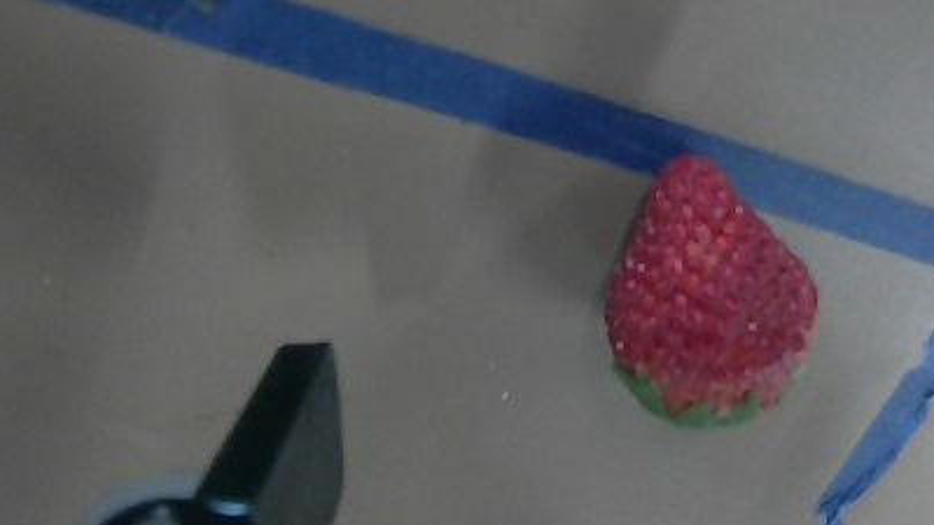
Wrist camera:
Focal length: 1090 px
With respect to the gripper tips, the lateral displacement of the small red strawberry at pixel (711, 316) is 0.3 inches right.
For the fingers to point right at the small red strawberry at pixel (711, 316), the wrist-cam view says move up.
